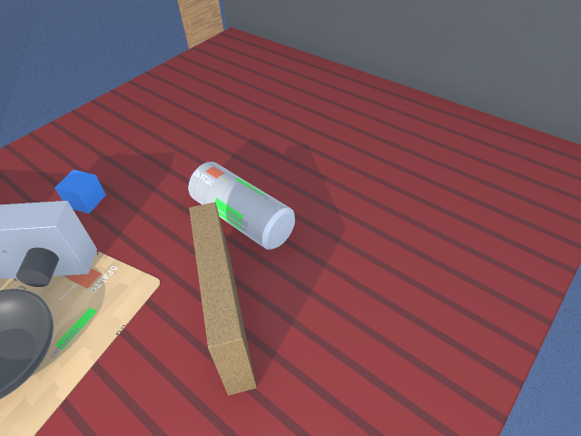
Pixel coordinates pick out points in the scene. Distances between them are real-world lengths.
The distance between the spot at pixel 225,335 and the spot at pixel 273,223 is 16.3 cm.
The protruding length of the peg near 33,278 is 2.8 cm.
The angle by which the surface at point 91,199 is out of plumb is 0°.
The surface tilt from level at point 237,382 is 90°.
